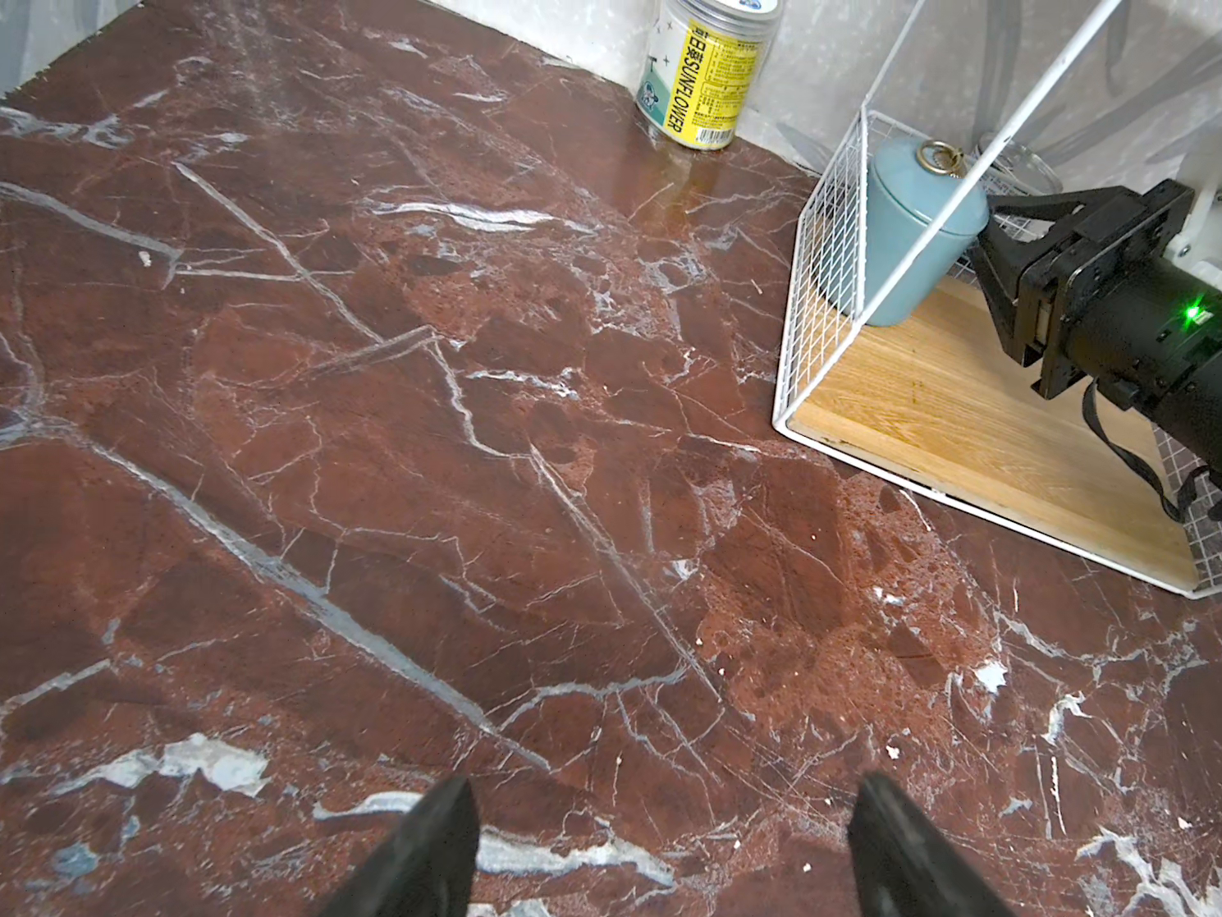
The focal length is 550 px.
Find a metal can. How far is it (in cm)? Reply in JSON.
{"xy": [707, 43], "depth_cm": 36.4}
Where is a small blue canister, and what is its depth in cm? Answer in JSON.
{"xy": [915, 169], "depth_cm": 30.1}
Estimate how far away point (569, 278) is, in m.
0.32
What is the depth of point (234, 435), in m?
0.23
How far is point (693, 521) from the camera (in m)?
0.28
